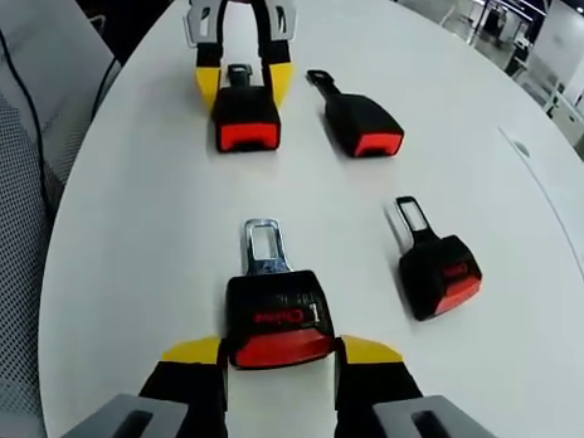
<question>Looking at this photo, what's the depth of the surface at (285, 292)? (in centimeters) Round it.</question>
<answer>13 centimeters</answer>
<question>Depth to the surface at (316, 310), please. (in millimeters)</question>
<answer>122 millimeters</answer>
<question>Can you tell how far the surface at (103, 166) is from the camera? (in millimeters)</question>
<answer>185 millimeters</answer>
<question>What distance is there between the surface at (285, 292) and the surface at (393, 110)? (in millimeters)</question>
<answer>272 millimeters</answer>
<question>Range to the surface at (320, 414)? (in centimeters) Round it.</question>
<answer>12 centimeters</answer>
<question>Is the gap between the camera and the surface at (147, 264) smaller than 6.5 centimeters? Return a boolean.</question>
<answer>False</answer>
